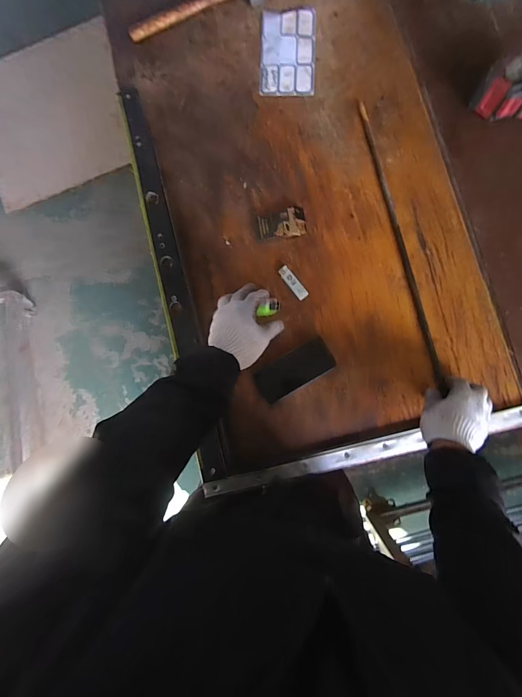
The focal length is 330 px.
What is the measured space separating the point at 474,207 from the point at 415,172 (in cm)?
14.0

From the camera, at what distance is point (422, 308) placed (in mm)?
658

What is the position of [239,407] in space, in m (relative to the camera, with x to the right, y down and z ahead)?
(-0.044, 0.117, 0.657)

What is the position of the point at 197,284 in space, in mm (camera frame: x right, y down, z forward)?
(-134, -134, 687)

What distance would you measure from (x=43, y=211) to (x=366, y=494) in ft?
6.16

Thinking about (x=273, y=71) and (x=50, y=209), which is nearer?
(x=273, y=71)

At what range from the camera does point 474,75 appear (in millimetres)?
688

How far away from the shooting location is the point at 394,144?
0.70m

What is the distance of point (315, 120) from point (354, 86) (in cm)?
11.3

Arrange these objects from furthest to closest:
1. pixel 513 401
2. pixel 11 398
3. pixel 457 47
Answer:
pixel 11 398 → pixel 457 47 → pixel 513 401

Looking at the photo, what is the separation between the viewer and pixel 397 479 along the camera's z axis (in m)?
1.34

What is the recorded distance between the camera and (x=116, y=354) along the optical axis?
1.46 meters

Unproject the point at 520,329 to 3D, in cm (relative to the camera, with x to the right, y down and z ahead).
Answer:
(51.4, -3.7, 65.1)

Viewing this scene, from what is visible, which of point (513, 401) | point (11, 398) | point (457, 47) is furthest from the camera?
point (11, 398)

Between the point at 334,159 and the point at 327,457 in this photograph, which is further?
the point at 334,159

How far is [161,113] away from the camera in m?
0.74

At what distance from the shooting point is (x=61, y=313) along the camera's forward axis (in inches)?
58.56

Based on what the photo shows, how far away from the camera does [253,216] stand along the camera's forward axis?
706mm

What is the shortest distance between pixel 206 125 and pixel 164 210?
21.7 cm

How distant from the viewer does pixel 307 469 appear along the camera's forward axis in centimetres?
63.9

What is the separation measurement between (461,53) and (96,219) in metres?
1.48

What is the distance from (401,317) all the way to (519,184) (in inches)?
14.67

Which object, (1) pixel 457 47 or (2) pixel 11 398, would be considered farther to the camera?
(2) pixel 11 398
